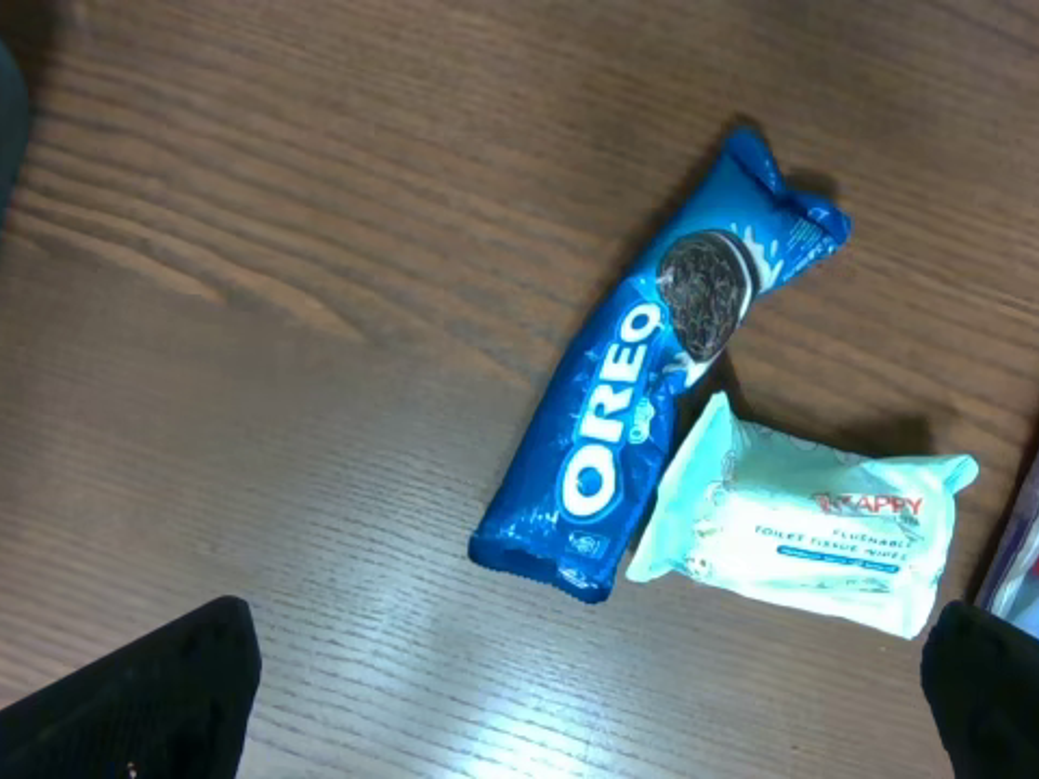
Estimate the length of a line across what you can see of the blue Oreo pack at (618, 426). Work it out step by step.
Actual size ≈ 18.7 cm
Opposite edges: (519, 575), (782, 181)
Apparent size = √((782 − 519)² + (575 − 181)²) = 474 px
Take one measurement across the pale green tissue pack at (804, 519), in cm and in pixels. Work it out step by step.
Actual size ≈ 11.1 cm
Opposite edges: (662, 483), (947, 555)
Apparent size = √((947 − 662)² + (555 − 483)²) = 294 px
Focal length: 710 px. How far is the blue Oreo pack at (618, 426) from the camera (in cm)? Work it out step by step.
Distance = focal length × actual size / apparent size = 710 × 18.7 / 474 = 28.0 cm
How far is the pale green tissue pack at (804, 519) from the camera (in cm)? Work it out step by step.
Distance = focal length × actual size / apparent size = 710 × 11.1 / 294 = 26.8 cm
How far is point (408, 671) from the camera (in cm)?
30.0
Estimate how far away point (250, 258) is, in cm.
28.8
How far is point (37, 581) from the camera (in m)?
0.295
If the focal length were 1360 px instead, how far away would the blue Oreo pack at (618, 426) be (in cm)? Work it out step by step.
Distance = focal length × actual size / apparent size = 1360 × 18.7 / 474 = 53.7 cm
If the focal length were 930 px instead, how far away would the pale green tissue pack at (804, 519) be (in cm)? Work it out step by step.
Distance = focal length × actual size / apparent size = 930 × 11.1 / 294 = 35.1 cm
